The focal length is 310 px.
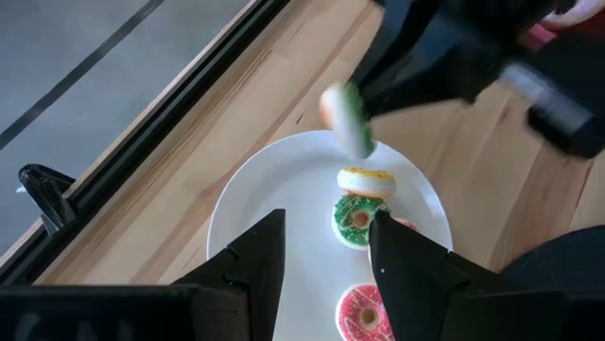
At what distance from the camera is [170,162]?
1.044 feet

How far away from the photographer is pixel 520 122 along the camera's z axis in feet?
0.99

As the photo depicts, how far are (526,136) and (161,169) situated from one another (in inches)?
14.43

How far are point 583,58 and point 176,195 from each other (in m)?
0.31

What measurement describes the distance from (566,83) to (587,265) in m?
0.20

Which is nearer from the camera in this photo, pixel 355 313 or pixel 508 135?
pixel 355 313

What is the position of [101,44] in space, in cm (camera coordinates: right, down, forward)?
(-115.9, -73.8, 172.9)

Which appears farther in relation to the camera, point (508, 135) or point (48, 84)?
point (48, 84)

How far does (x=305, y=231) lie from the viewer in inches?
10.95

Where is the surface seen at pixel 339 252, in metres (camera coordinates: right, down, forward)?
(0.031, 0.069, 0.270)

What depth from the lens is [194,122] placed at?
0.33m

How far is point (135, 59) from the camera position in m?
1.67

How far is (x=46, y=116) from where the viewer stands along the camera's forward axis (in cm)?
155.4

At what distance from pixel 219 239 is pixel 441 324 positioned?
0.23 metres

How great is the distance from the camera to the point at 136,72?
1.63 metres

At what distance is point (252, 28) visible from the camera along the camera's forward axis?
36.9 cm

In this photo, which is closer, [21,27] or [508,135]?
[508,135]

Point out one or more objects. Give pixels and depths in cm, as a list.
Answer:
- small green donut (357, 219): 26.8 cm
- pink-red donut (361, 310): 23.7 cm
- yellow-white donut (364, 180): 26.0 cm
- white plate (255, 193): 28.8 cm
